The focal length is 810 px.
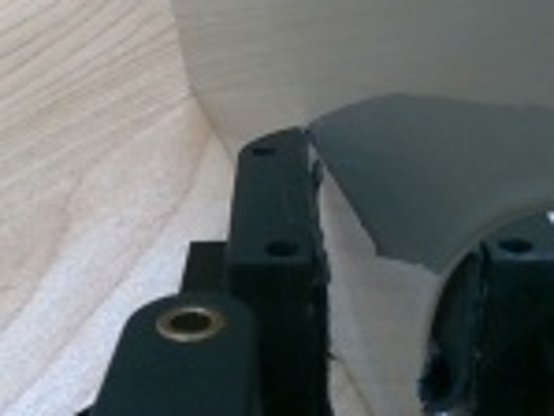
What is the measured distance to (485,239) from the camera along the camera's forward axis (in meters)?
0.084

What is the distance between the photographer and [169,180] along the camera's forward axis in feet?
0.576

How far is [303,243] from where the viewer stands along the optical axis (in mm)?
84

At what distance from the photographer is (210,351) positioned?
2.84 inches

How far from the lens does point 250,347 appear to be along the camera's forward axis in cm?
7.3

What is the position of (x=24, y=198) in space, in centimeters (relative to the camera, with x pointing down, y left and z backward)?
(-0.2, 5.4, -17.4)

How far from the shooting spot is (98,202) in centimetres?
17.3

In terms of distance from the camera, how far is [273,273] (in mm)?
81

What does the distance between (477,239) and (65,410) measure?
0.091 m

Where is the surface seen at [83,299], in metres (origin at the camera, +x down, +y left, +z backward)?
(0.018, 0.038, -0.159)

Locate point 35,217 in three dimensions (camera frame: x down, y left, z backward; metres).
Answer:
(0.002, 0.051, -0.171)

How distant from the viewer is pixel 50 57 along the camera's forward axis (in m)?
0.200

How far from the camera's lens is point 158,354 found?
7.2 centimetres
